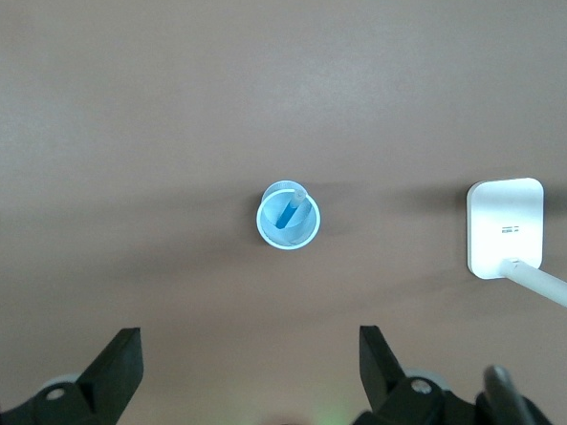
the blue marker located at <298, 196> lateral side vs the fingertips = right
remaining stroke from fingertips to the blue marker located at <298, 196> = 37.8cm
